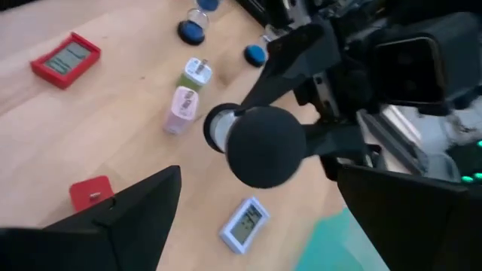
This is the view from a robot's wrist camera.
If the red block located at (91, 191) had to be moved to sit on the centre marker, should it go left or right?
Right.

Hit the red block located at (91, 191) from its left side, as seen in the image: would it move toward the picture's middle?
Yes.

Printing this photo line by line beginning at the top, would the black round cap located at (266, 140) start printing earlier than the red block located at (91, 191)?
Yes.

